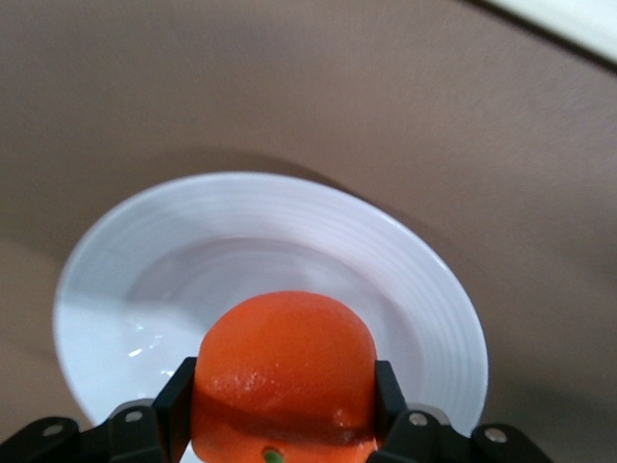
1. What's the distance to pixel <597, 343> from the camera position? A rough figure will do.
20 centimetres
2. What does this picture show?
A black robotic gripper holds a round orange fruit-like object over a white plate on a brown surface.
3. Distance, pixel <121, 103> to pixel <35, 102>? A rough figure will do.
4 centimetres
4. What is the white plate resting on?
The white plate is on a plain brown surface.
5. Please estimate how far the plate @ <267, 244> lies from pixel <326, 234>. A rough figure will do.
3 centimetres
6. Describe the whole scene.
A white plate with a ridged rim sits on a plain brown surface. In front of it, two black gripper fingers hold a shiny, round orange object with a small green spot near its bottom. A pale strip crosses the top right corner, and soft shadows fall over the surface.
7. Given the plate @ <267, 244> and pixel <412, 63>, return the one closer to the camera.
pixel <412, 63>
